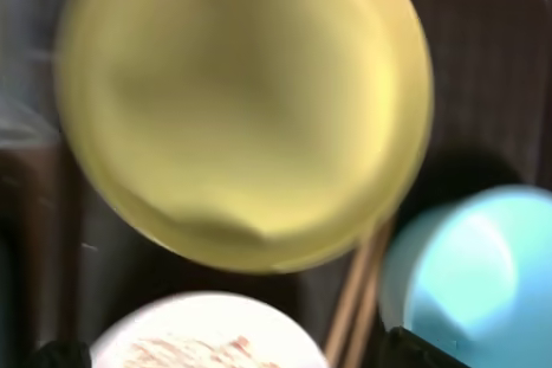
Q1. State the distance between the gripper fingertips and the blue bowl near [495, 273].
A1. Estimated at 21.6 centimeters.

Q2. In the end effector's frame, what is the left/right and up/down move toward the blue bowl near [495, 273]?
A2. It's 16.4 centimeters right and 6.5 centimeters down in the gripper's frame.

